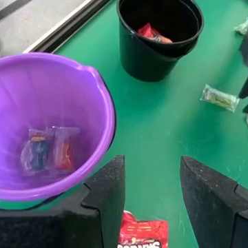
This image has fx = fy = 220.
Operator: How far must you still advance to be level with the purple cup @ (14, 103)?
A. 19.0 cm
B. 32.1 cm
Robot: A
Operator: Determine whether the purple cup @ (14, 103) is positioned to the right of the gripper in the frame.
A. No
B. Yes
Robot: A
